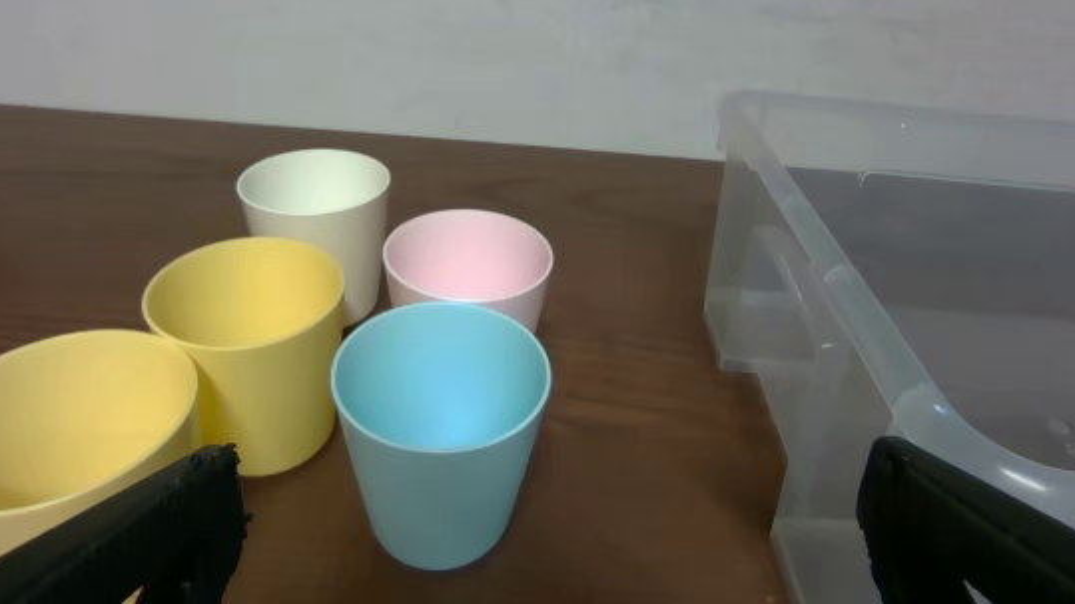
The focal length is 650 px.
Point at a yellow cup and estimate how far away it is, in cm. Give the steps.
Location: (244, 296)
Edges: (243, 238), (243, 473)
Size in pixels = 473 - 238 = 235 px
True size ≈ 10.7 cm
Depth = focal length · true size / size in pixels = 650 · 10.7 / 235 = 29.6 cm
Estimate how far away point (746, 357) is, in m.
0.36
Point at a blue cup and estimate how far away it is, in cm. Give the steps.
Location: (443, 371)
Edges: (385, 548), (466, 306)
Size in pixels = √((466 - 385)² + (548 - 306)²) = 255 px
True size ≈ 9.9 cm
Depth = focal length · true size / size in pixels = 650 · 9.9 / 255 = 25.2 cm
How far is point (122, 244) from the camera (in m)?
0.42
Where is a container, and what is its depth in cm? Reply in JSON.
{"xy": [940, 302], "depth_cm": 41.8}
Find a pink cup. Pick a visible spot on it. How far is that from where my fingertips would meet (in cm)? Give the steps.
Where the fingertips would meet: at (533, 476), depth ≈ 9.5 cm
Pink cup: at (465, 256), depth ≈ 36.8 cm
Forward = object depth - fingertip depth = 36.8 - 9.5 = 27.3 cm
Right of the fingertips ≈ -4.1 cm
Down from the fingertips ≈ -2.9 cm
Total distance = √(forward² + right² + down²) = √(27.3² + (-4.1)² + (-2.9)²) = 27.8 cm
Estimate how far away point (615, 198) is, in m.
0.54
